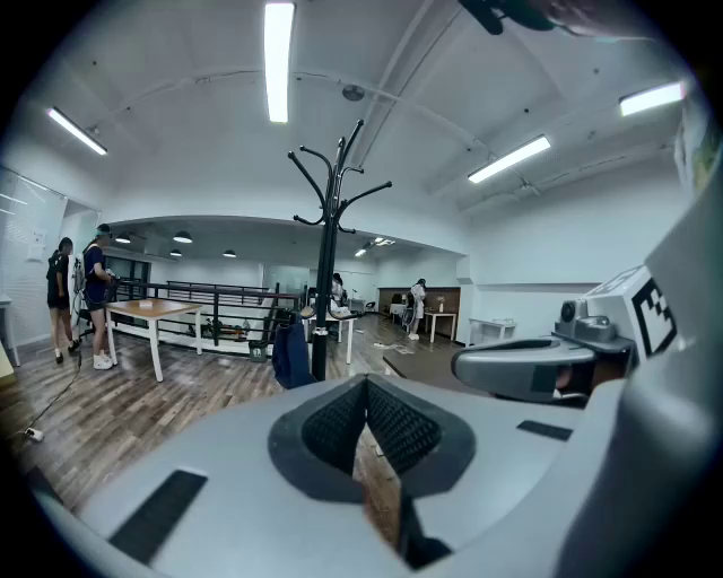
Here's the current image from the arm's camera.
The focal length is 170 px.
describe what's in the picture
A fisheye view past a grey gripper of a bright white room with wood-look flooring, a black coat rack, several tables and a few people standing around in the background.
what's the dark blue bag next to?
the black coat rack
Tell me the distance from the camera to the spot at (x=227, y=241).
Around 3.57 m.
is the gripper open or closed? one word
Open
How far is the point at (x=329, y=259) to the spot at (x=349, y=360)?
Around 2.26 m.
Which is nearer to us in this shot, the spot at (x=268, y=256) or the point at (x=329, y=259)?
The point at (x=329, y=259).
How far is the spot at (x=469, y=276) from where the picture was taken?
Around 3.31 m.
